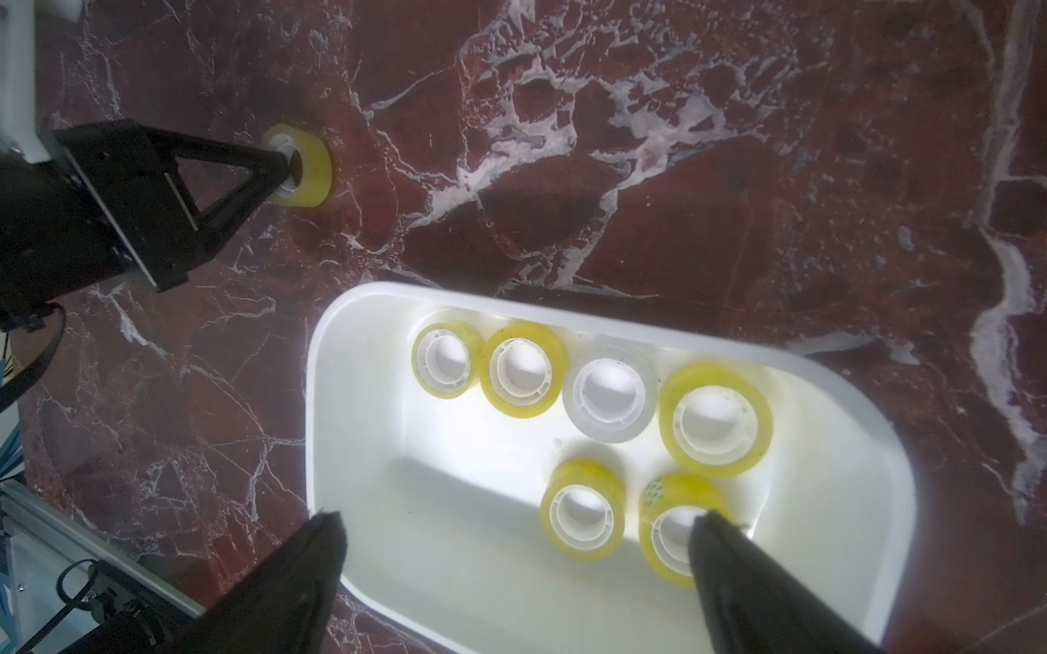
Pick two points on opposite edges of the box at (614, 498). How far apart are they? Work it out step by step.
Real size ≈ 24.8 cm
Edges: (306, 448), (910, 547)
Size in pixels = sqrt((910 - 306)^2 + (547 - 448)^2) = 612 px
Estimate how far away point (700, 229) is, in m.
0.180
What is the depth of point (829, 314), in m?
0.168
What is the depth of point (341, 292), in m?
0.258
